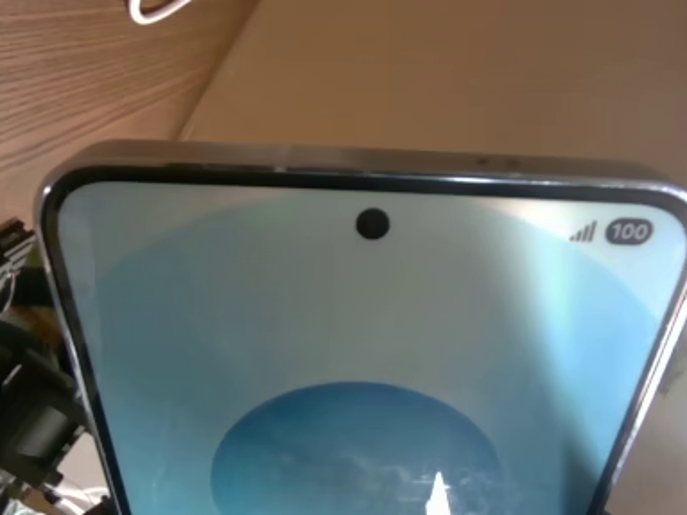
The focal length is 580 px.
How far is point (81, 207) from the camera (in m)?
0.062
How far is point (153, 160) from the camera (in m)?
0.061
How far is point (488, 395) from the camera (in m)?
0.074
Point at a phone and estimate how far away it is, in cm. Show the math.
Location: (372, 323)
Edges: (85, 393), (652, 393)
Size in the image = 652 − 85 = 567 px
Real size ≈ 7.2 cm
Depth = focal length × real size / size in the image = 580 × 7.2 / 567 = 7.4 cm
